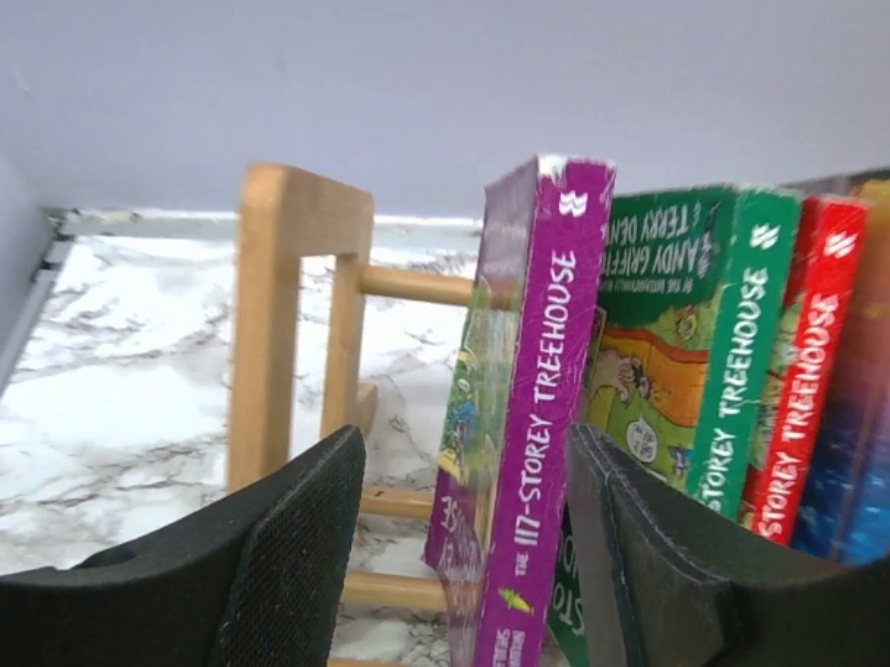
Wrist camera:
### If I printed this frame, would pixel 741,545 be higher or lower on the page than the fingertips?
Lower

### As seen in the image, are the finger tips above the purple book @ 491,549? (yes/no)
Yes

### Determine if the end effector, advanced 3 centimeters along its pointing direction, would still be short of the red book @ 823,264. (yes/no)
Yes

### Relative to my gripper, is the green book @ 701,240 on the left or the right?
right

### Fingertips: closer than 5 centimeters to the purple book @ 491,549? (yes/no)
No

